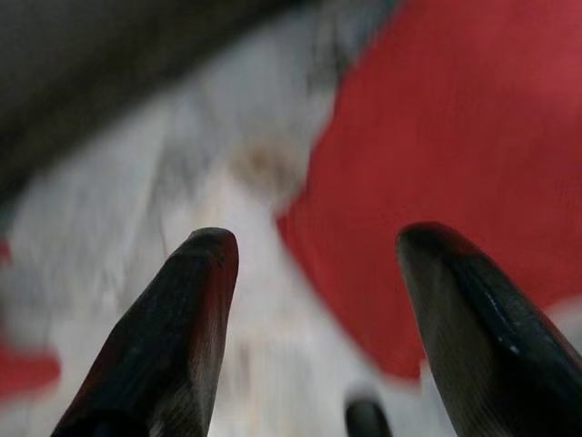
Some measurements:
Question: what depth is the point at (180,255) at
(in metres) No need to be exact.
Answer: Approximately 0.08 m

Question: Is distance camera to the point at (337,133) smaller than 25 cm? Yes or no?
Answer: No

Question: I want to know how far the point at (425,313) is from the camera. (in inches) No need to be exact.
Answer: Approximately 3 in

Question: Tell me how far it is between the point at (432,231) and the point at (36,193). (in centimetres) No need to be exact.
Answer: Approximately 94 cm

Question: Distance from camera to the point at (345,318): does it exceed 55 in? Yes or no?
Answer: No

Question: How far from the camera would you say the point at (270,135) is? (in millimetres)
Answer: Approximately 792 mm

